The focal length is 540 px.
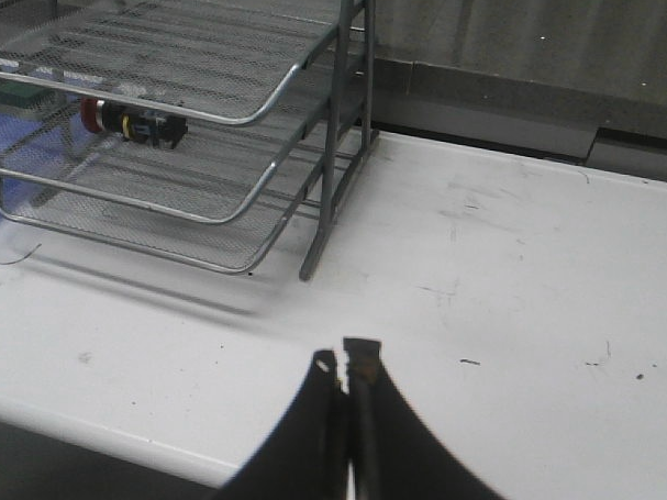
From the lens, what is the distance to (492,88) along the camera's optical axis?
0.615 m

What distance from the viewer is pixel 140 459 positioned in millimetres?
349

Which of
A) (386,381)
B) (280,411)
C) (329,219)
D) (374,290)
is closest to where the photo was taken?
(386,381)

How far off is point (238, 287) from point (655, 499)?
1.090 feet

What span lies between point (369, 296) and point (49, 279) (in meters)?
0.269

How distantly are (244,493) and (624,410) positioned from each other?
0.402 meters

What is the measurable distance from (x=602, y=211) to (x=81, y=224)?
52.8 centimetres

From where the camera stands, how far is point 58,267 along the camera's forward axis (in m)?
0.471

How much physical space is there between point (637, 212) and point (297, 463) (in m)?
0.611

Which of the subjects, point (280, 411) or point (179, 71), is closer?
point (280, 411)

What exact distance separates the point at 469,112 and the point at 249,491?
632 mm

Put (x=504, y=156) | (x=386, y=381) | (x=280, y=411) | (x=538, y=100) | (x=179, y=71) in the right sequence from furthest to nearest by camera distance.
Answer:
(x=504, y=156)
(x=538, y=100)
(x=179, y=71)
(x=280, y=411)
(x=386, y=381)

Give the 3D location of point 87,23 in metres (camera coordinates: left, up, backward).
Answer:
(0.219, 0.202, -0.485)

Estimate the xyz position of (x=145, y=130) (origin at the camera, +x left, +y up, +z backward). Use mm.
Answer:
(152, 97, -439)

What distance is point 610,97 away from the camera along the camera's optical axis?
1.918 ft

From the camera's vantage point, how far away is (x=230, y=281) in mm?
469

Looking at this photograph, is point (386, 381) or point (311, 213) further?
point (311, 213)

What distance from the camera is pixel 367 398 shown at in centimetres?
9.0

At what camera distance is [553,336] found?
17.41 inches

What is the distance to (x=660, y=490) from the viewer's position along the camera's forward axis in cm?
34.8

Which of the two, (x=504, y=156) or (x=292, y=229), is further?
(x=504, y=156)

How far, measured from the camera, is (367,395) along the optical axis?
91 mm

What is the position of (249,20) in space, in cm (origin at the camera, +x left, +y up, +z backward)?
(7.9, 21.7, -51.2)
